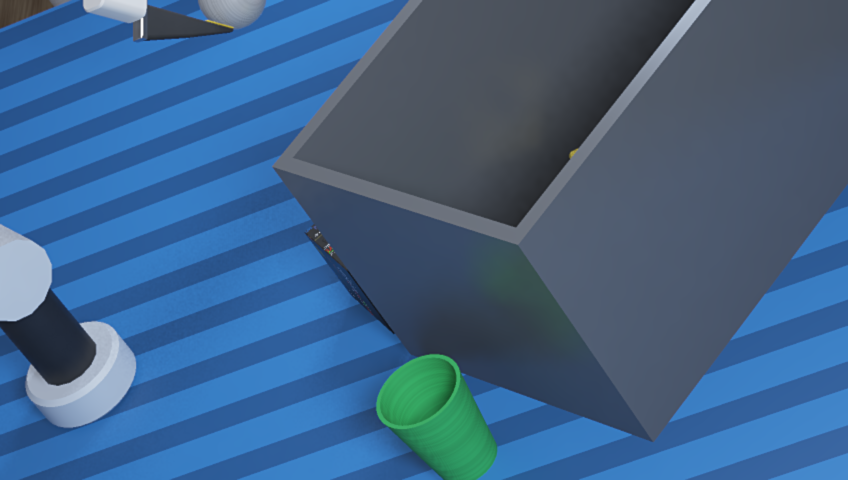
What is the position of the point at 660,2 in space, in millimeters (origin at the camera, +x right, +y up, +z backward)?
(186, 187, -2780)

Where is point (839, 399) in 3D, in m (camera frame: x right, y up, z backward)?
(0.289, -0.111, -2.454)

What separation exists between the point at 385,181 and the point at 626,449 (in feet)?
0.915

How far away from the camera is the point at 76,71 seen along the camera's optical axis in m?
3.163

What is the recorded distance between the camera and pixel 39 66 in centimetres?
319.6

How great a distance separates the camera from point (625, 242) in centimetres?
244.6

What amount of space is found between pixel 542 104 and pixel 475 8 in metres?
0.112

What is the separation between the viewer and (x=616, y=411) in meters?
2.510

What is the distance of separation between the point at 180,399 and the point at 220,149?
0.921 ft

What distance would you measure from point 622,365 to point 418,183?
260mm

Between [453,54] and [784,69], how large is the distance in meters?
0.266

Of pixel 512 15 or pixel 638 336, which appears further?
pixel 512 15

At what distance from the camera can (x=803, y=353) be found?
98.43 inches

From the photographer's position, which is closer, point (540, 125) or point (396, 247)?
point (396, 247)

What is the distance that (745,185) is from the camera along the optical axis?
251.8cm

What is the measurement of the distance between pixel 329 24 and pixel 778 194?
2.000 ft

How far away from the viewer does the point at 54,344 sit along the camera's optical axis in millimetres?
2787

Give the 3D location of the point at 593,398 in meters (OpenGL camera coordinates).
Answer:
(0.121, -0.113, -2.518)

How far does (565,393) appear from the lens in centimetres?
254.7

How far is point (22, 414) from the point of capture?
9.424 feet
